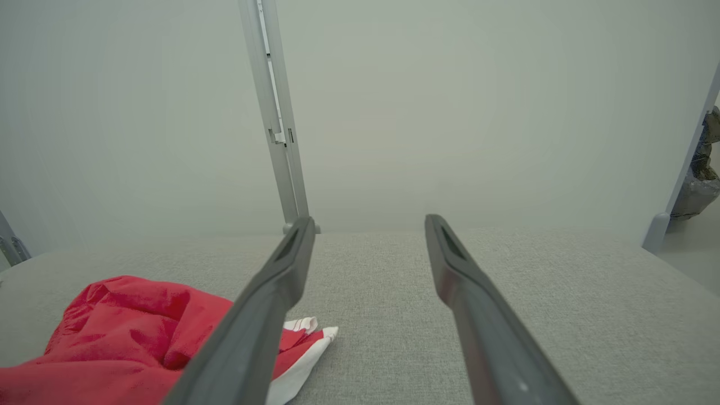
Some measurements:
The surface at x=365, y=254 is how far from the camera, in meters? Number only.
0.399
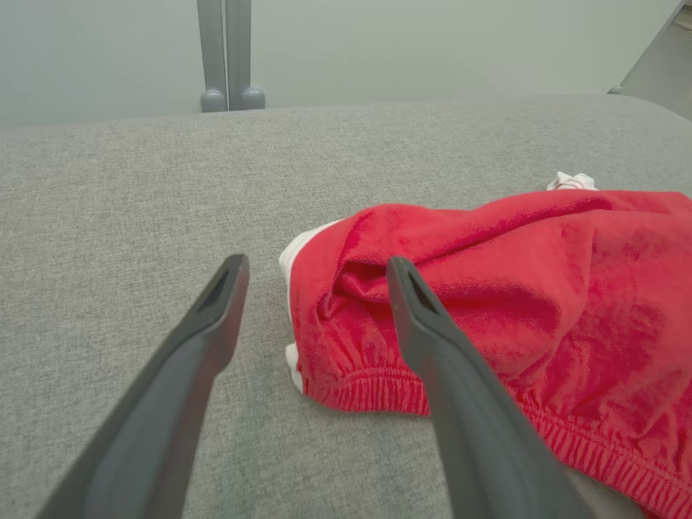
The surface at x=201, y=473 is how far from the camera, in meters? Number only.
0.126
